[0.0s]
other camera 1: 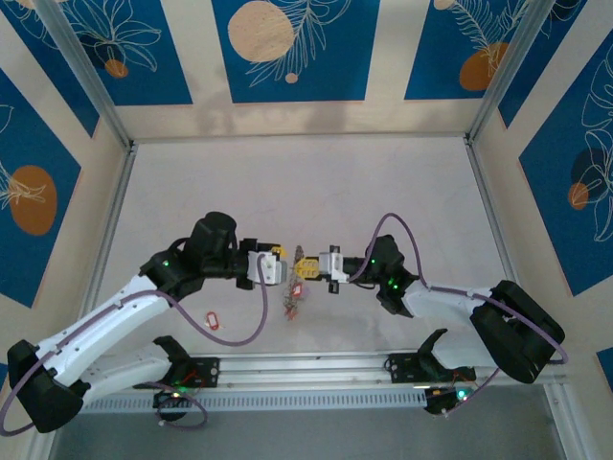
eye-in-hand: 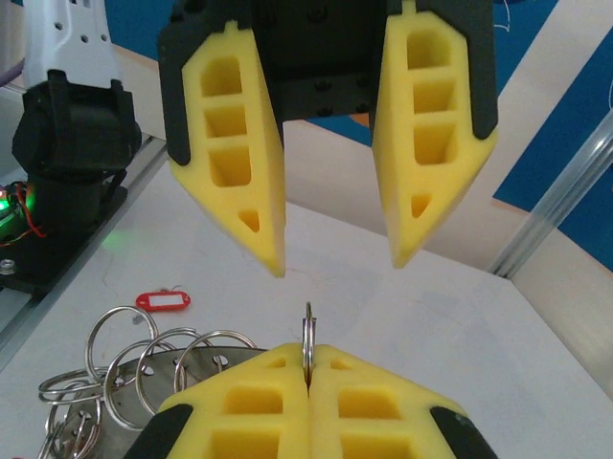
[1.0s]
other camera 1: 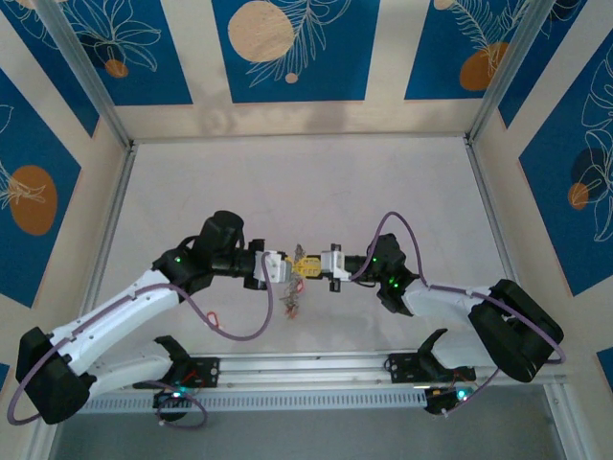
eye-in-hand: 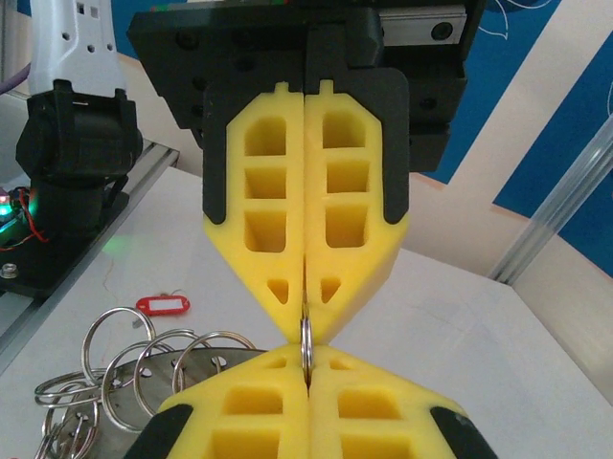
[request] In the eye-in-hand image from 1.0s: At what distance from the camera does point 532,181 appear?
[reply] About 73.6 cm.
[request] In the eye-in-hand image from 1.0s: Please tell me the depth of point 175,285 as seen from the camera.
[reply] Around 38.9 cm.
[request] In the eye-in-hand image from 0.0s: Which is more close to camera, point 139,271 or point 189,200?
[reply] Closer: point 139,271
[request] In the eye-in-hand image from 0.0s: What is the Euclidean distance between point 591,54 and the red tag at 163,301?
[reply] The distance is about 76.1 cm.
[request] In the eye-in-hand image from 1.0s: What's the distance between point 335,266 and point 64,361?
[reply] Roughly 27.7 cm.
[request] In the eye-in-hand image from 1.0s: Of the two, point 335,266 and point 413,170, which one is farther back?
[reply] Farther: point 413,170
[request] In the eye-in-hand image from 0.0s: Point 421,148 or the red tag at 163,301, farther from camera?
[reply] That's the red tag at 163,301.
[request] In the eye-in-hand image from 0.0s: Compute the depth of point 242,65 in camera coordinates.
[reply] About 9.7 cm from the camera.
